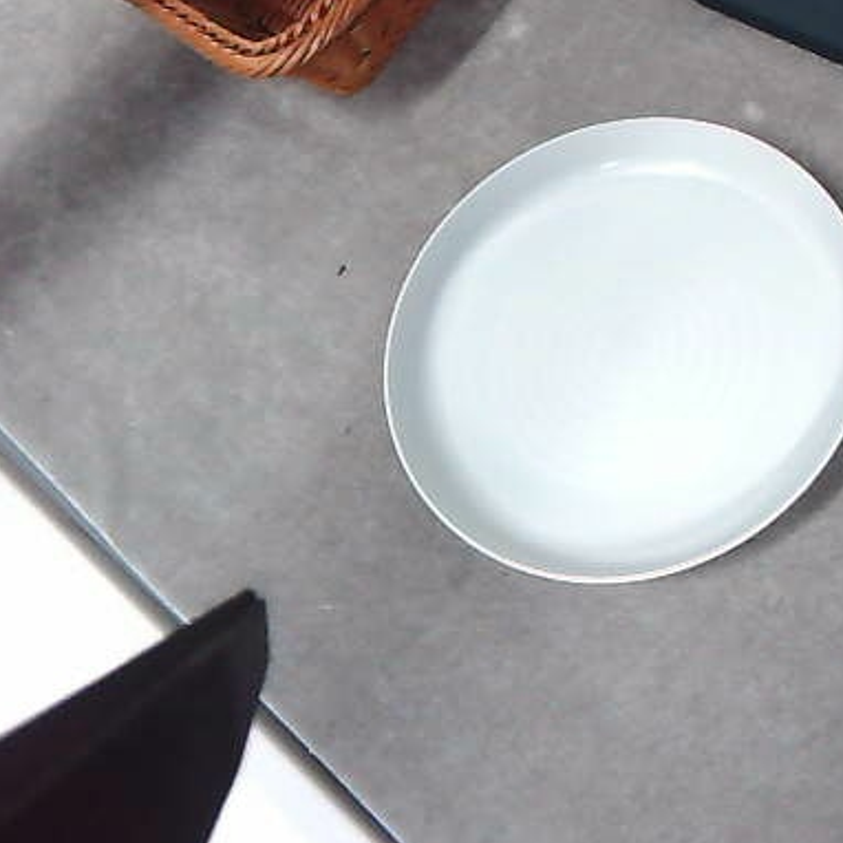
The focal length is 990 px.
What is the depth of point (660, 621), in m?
0.34
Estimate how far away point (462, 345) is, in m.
0.40
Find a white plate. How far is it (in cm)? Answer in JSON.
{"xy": [627, 349], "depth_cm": 38.0}
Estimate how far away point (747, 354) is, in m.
0.36
